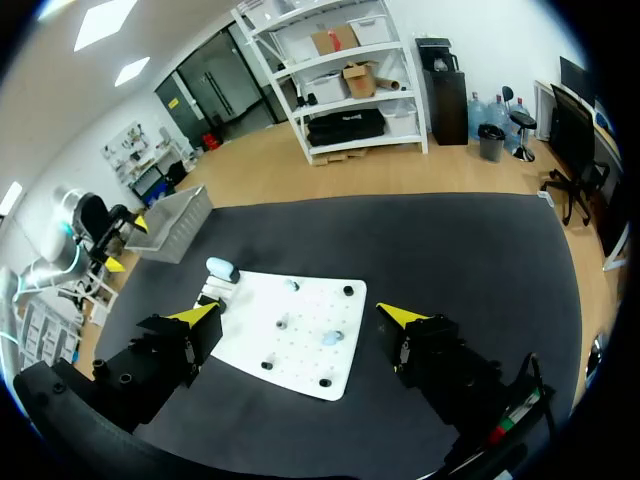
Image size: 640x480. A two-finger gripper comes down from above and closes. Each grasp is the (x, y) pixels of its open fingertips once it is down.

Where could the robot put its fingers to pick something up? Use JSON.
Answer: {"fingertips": [[218, 287], [234, 260]]}

